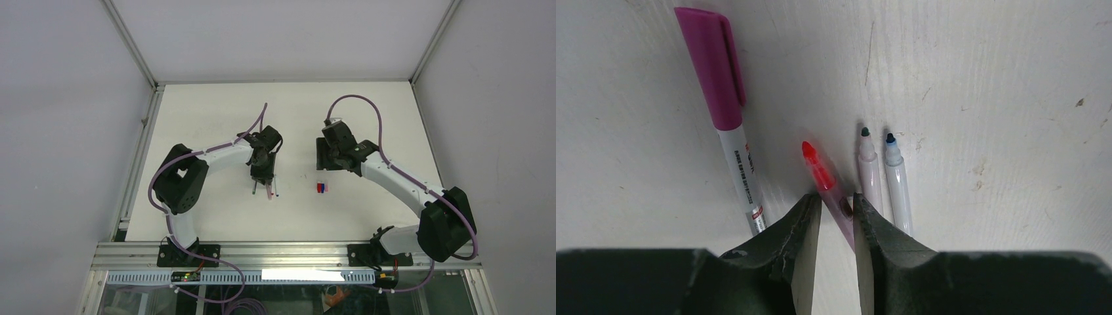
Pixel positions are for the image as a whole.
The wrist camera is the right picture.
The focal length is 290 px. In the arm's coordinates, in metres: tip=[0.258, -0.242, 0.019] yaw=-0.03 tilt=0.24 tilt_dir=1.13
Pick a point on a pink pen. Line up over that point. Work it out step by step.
Pink pen: at (826, 180)
Going straight down, the gripper lands at: (834, 195)
Gap right in the image ≈ -0.004 m
Gap up in the image ≈ 0.013 m
Image right, in the arm's axes = (cos(yaw), sin(yaw)) = (cos(-0.03), sin(-0.03)) = (1.000, -0.030)
Image up, in the arm's axes = (-sin(yaw), cos(yaw)) = (0.030, 1.000)
Move = gap right × image right + gap up × image up = -0.004 × (1.000, -0.030) + 0.013 × (0.030, 1.000) = (-0.004, 0.013) m
Goal = tip + move = (0.258, -0.242) + (-0.004, 0.013) = (0.254, -0.229) m
Length of the move = √((-0.004)² + 0.013²) = 0.014 m
Lined up already (within 0.02 m)? 0.014 < 0.02, so yes
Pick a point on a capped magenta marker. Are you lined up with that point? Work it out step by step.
Capped magenta marker: at (723, 98)
Going straight down, the gripper lands at: (834, 195)
Gap right in the image ≈ -0.041 m
Gap up in the image ≈ 0.061 m
Image right, in the arm's axes = (cos(yaw), sin(yaw)) = (cos(-0.03), sin(-0.03)) = (1.000, -0.030)
Image up, in the arm's axes = (-sin(yaw), cos(yaw)) = (0.030, 1.000)
Move = gap right × image right + gap up × image up = -0.041 × (1.000, -0.030) + 0.061 × (0.030, 1.000) = (-0.039, 0.062) m
Goal = tip + move = (0.258, -0.242) + (-0.039, 0.062) = (0.219, -0.180) m
Length of the move = √((-0.039)² + 0.062²) = 0.073 m
Lined up (within 0.02 m)? 0.073 ≥ 0.02, so no
